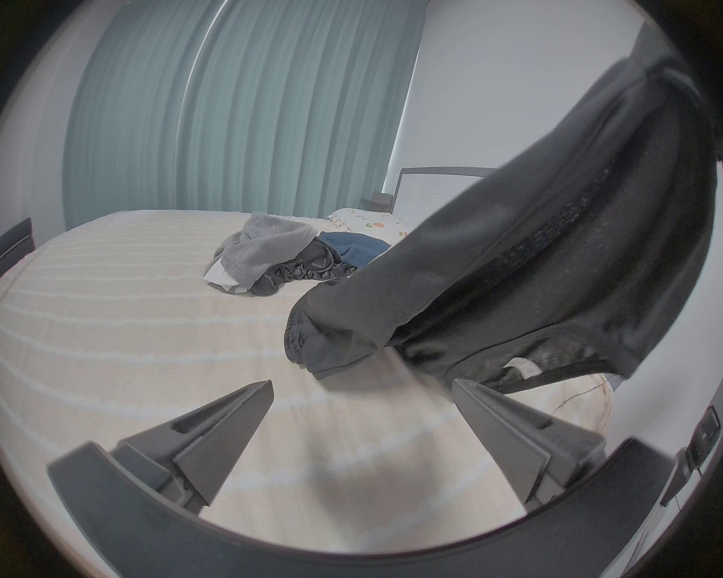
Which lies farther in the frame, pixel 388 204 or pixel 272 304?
pixel 388 204

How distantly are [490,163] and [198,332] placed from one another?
103.1 cm

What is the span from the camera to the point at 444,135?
0.856 meters

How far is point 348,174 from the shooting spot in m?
1.466

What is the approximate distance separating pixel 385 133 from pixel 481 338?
5.858 ft

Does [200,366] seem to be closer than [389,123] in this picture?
Yes

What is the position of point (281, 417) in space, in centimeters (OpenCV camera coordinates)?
(-8.3, 13.3, 17.1)

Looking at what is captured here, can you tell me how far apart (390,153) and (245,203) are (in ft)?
4.065

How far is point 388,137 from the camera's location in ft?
4.454

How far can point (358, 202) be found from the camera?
1634 millimetres

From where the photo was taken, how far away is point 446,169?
0.841 m

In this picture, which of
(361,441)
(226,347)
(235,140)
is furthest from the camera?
(235,140)

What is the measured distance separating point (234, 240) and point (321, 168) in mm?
1257

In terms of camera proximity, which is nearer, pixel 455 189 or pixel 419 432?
pixel 419 432

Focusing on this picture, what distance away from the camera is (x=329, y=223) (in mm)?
1106

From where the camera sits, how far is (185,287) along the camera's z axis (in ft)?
1.012

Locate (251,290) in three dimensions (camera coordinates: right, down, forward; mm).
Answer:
(-208, 3, 341)

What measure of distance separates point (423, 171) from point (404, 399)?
3.875 ft

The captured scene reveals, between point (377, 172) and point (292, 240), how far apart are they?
1.452m

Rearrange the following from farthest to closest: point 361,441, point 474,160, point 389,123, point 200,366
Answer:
point 389,123
point 474,160
point 200,366
point 361,441

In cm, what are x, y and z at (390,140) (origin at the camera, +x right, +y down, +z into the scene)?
(24.5, -123.0, 137.2)

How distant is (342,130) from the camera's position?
125.0 centimetres

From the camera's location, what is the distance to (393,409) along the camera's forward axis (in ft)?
0.679
